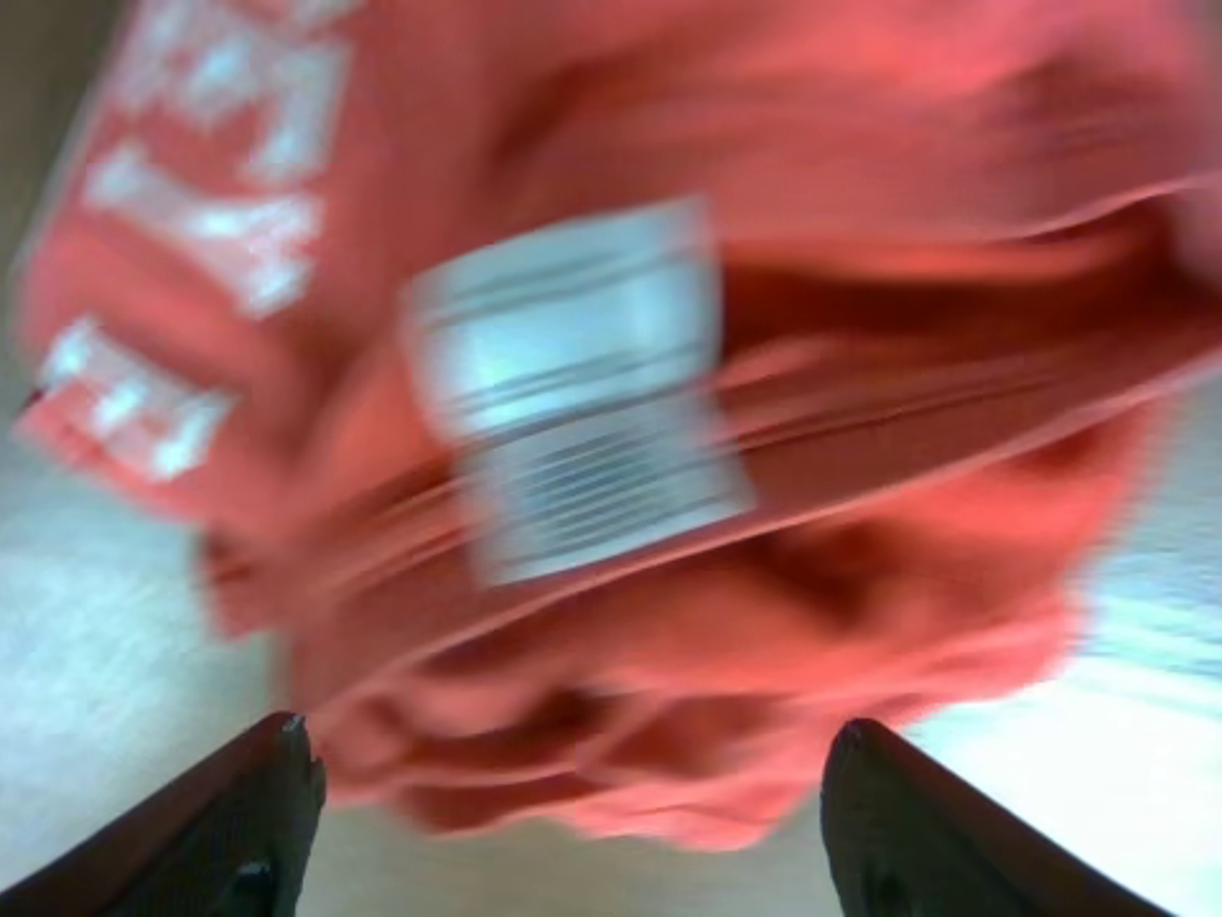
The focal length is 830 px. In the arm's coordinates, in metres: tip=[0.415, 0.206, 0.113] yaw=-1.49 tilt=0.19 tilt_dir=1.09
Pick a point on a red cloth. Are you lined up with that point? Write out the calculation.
Red cloth: at (968, 164)
Spot straight below the gripper: (649, 443)
Gap right in the image ~ 0.060 m
Gap up in the image ~ 0.066 m
Image right, in the arm's axes = (cos(yaw), sin(yaw)) = (cos(-1.49), sin(-1.49)) = (0.081, -0.997)
Image up, in the arm's axes = (-sin(yaw), cos(yaw)) = (0.997, 0.081)
Move = gap right * image right + gap up * image up = 0.060 * (0.081, -0.997) + 0.066 * (0.997, 0.081) = (0.071, -0.054) m
Target = tip + move = (0.415, 0.206) + (0.071, -0.054) = (0.486, 0.152) m
Distance to move = sqrt(0.071**2 + (-0.054)**2) = 0.089 m
Lined up (within 0.02 m)? 0.089 >= 0.02, so no
